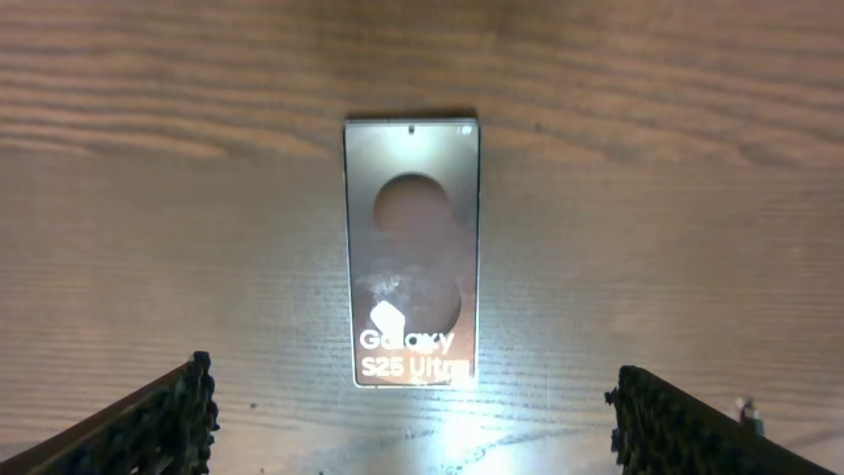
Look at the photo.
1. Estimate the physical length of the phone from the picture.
About 6.3 inches.
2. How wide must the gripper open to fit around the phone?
About 3.0 inches.
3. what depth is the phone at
About 9.4 inches.
